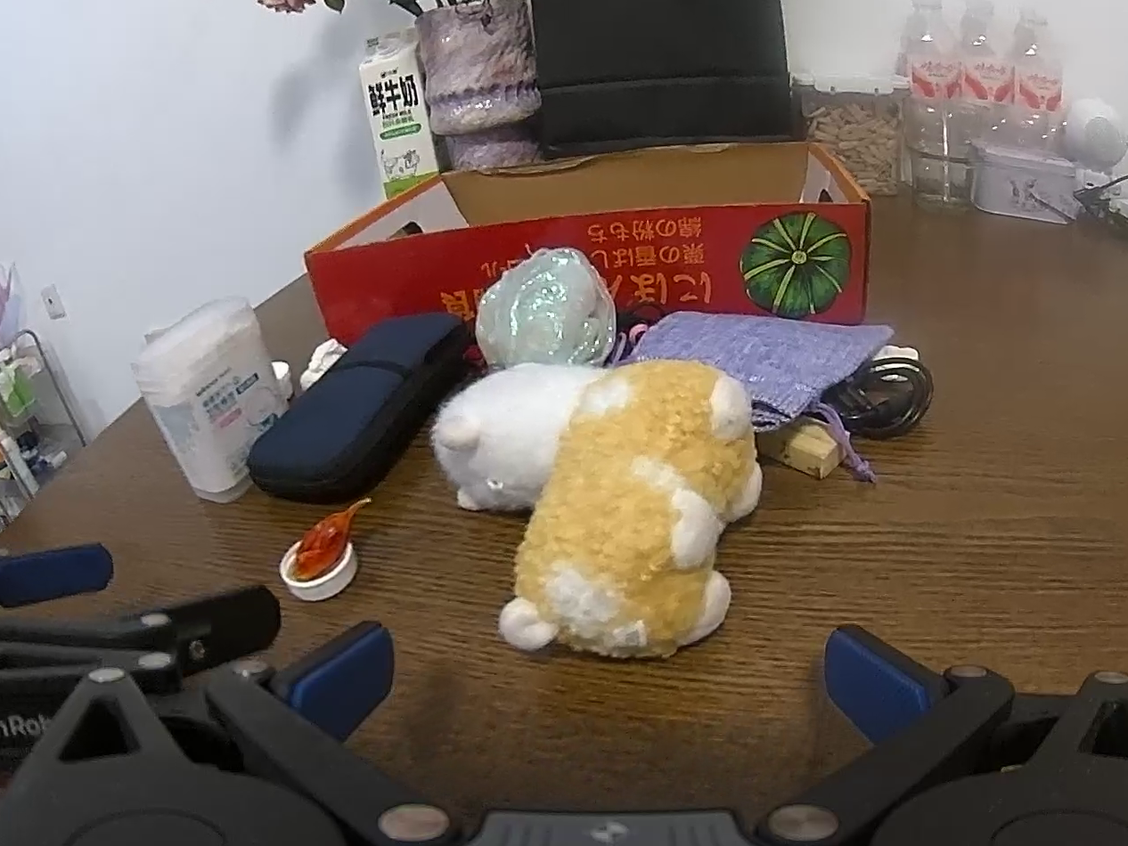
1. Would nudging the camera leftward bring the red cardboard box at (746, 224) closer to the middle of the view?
no
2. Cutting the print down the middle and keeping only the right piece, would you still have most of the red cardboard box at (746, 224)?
yes
